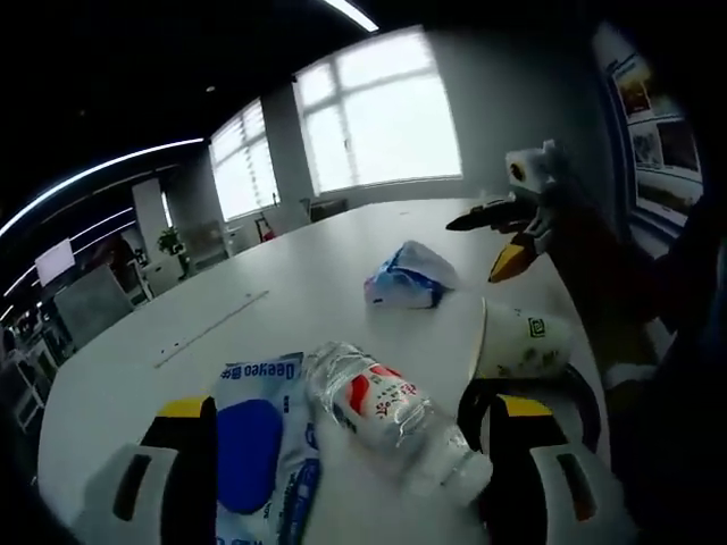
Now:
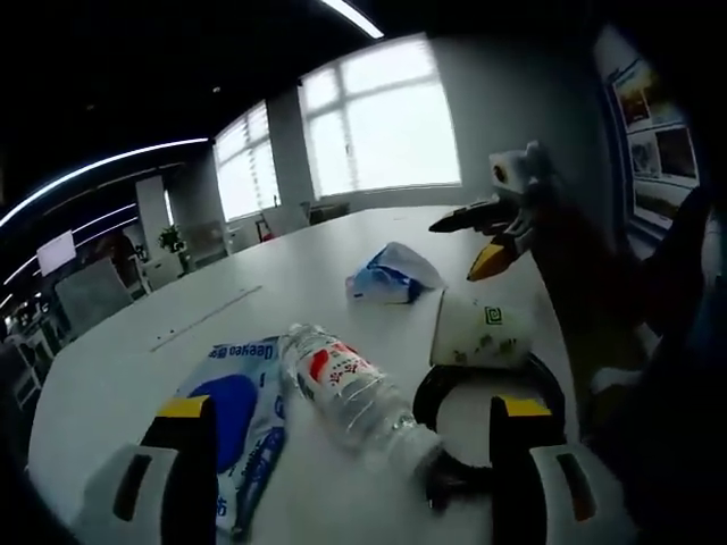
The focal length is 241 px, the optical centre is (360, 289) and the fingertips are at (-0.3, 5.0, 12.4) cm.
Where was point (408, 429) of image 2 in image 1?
[459, 454]
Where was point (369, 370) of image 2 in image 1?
[418, 397]
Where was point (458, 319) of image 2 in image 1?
[503, 333]
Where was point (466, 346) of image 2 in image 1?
[510, 360]
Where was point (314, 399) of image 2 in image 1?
[355, 431]
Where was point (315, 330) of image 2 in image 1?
[346, 349]
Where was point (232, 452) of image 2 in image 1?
[263, 489]
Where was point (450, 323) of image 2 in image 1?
[495, 336]
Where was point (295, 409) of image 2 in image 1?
[327, 435]
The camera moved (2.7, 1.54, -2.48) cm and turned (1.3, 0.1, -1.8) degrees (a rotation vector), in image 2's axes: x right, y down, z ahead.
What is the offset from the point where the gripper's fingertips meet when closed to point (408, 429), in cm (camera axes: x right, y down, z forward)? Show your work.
In image 1: (459, 454)
Lens distortion: too large to triangulate
Depth by eye ≈ 12.1 cm
Right of the camera ≈ 2.8 cm
Down from the camera ≈ 8.2 cm
From the fingertips = (right, down, depth) − fingertips = (2.8, 8.2, 12.1) − (-0.3, 5.0, 12.4) = (3.1, 3.2, -0.3) cm
Between the fingers? no
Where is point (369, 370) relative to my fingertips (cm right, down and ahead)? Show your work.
In image 1: (418, 397)
Lens distortion: too large to triangulate
Depth by eye ≈ 15.8 cm
Right of the camera ≈ 0.7 cm
Down from the camera ≈ 5.6 cm
From the fingertips = (right, down, depth) − fingertips = (0.7, 5.6, 15.8) − (-0.3, 5.0, 12.4) = (1.0, 0.6, 3.4) cm
Between the fingers? no
